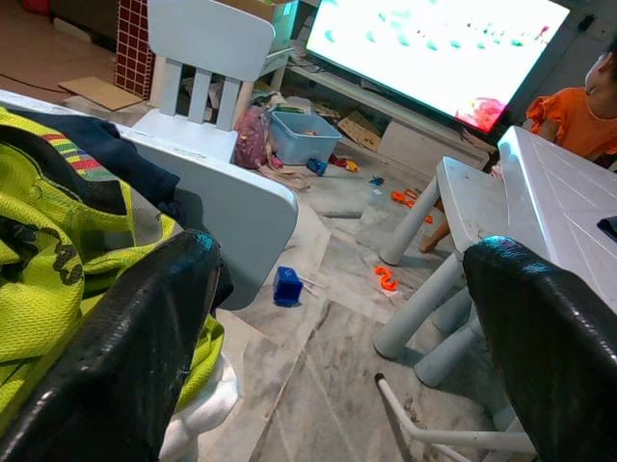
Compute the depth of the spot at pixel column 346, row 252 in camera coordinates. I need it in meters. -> 1.375
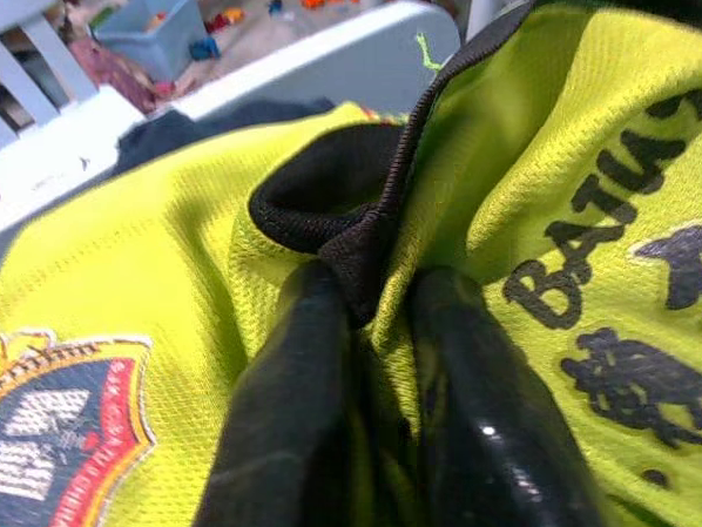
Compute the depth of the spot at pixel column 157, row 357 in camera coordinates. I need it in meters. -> 0.093
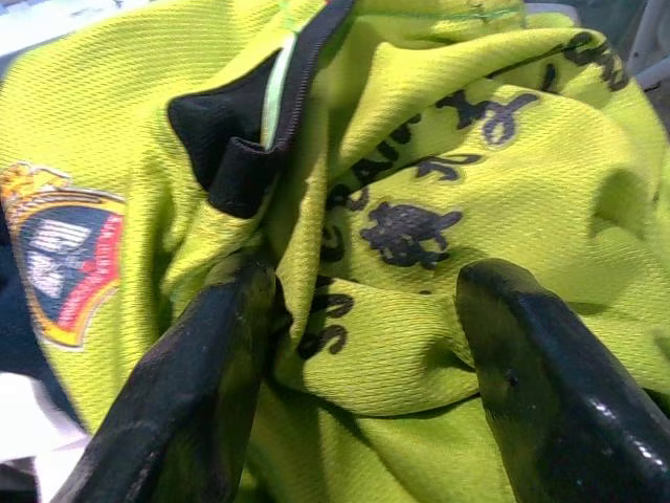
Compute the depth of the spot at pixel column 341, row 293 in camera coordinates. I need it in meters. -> 0.100
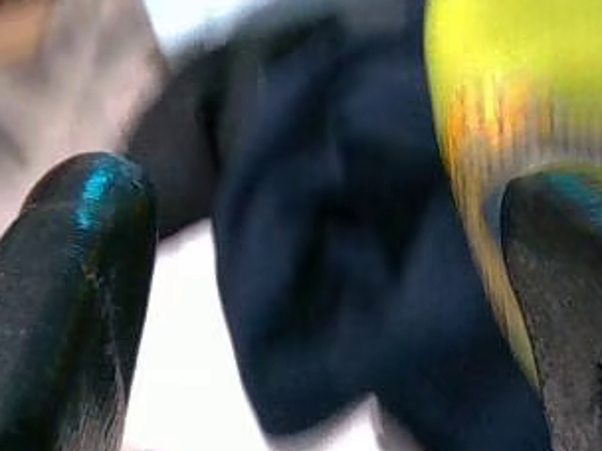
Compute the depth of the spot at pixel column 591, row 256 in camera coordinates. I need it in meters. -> 0.079
